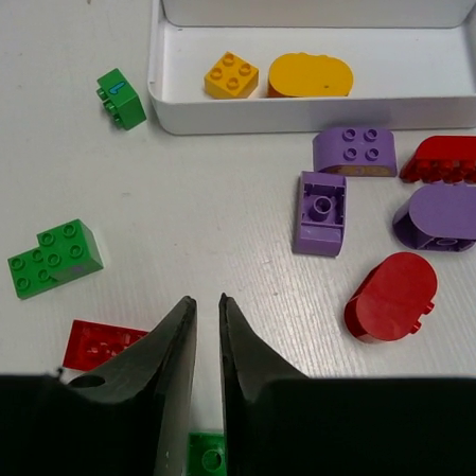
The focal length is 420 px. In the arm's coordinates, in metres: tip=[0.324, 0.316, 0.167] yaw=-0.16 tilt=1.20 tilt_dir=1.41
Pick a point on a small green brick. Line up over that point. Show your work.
Small green brick: at (207, 466)
Spot straight below the gripper: (217, 350)
Offset right in the picture ≈ -0.005 m
Offset up in the picture ≈ -0.073 m
Picture right, in the arm's axes = (cos(yaw), sin(yaw)) = (cos(-0.16), sin(-0.16)) = (0.987, -0.159)
Picture up, in the arm's axes = (-sin(yaw), cos(yaw)) = (0.159, 0.987)
Move = offset right × picture right + offset up × picture up = -0.005 × (0.987, -0.159) + (-0.073) × (0.159, 0.987) = (-0.017, -0.071) m
Goal = tip + move = (0.324, 0.316) + (-0.017, -0.071) = (0.307, 0.245) m
Length of the move = √((-0.017)² + (-0.071)²) = 0.073 m
Lined up before moving (within 0.02 m)? 0.073 ≥ 0.02, so no
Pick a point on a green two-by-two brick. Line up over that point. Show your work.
Green two-by-two brick: at (66, 254)
Spot straight below the gripper: (217, 350)
Offset right in the picture ≈ -0.104 m
Offset up in the picture ≈ 0.060 m
Picture right, in the arm's axes = (cos(yaw), sin(yaw)) = (cos(-0.16), sin(-0.16)) = (0.987, -0.159)
Picture up, in the arm's axes = (-sin(yaw), cos(yaw)) = (0.159, 0.987)
Move = offset right × picture right + offset up × picture up = -0.104 × (0.987, -0.159) + 0.060 × (0.159, 0.987) = (-0.093, 0.076) m
Goal = tip + move = (0.324, 0.316) + (-0.093, 0.076) = (0.231, 0.392) m
Length of the move = √((-0.093)² + 0.076²) = 0.120 m
Lined up before moving (within 0.02 m)? 0.120 ≥ 0.02, so no
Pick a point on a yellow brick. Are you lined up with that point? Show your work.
Yellow brick: at (232, 76)
Spot straight below the gripper: (217, 350)
Offset right in the picture ≈ 0.010 m
Offset up in the picture ≈ 0.204 m
Picture right, in the arm's axes = (cos(yaw), sin(yaw)) = (cos(-0.16), sin(-0.16)) = (0.987, -0.159)
Picture up, in the arm's axes = (-sin(yaw), cos(yaw)) = (0.159, 0.987)
Move = offset right × picture right + offset up × picture up = 0.010 × (0.987, -0.159) + 0.204 × (0.159, 0.987) = (0.042, 0.200) m
Goal = tip + move = (0.324, 0.316) + (0.042, 0.200) = (0.366, 0.516) m
Length of the move = √(0.042² + 0.200²) = 0.204 m
Lined up (within 0.02 m)? 0.204 ≥ 0.02, so no
